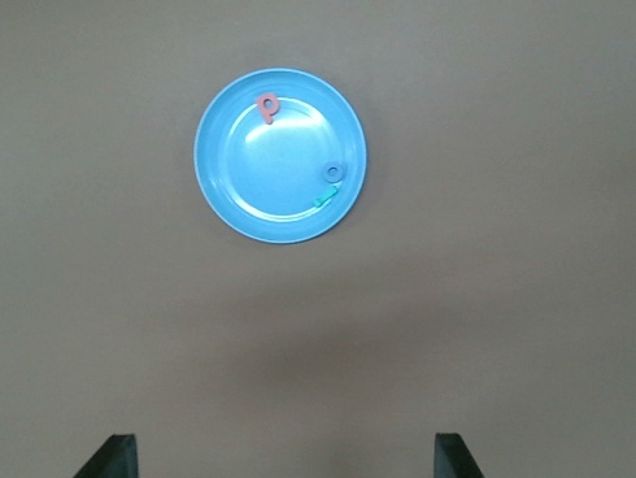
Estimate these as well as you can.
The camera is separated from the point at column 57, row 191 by 61.4cm.
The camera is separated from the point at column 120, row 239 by 62.3cm.
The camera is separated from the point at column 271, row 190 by 60.5cm.
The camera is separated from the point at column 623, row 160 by 59.9cm.
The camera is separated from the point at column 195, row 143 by 58.0cm.
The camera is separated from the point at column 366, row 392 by 65.0cm.
